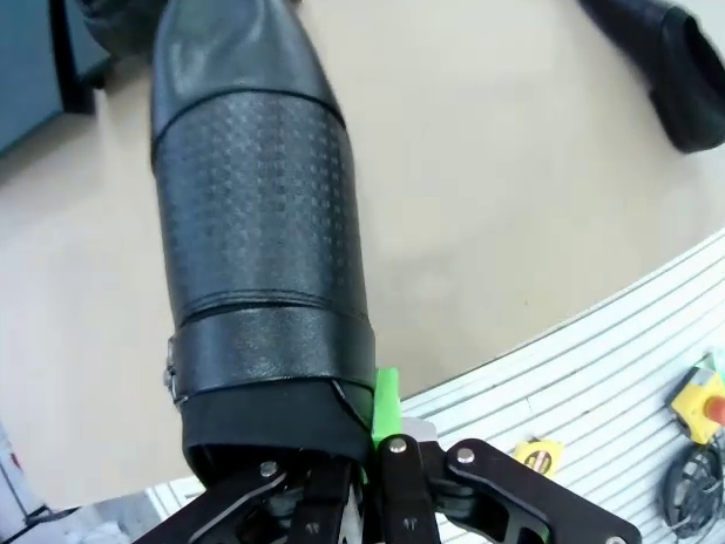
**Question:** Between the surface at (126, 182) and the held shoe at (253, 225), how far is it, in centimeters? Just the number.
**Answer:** 32

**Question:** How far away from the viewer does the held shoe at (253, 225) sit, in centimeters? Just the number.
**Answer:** 12

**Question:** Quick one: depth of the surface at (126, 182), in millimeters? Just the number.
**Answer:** 355

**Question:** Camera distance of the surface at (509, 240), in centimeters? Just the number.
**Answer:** 35

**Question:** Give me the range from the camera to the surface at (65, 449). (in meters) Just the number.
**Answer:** 0.35

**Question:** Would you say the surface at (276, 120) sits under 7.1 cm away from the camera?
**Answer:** No

